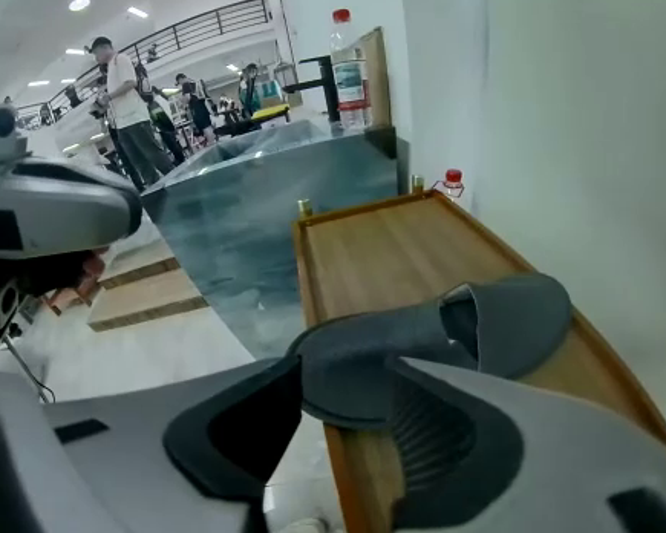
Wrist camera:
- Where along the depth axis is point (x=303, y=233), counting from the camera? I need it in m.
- Looks like 0.400 m.
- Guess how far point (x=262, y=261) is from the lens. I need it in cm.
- Looks like 51.1 cm.
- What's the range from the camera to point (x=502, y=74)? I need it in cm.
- The depth is 26.7 cm.
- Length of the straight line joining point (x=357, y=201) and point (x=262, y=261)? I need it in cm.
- It comes to 24.9 cm.
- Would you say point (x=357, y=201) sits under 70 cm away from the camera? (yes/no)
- yes
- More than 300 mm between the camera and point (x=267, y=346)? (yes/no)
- yes
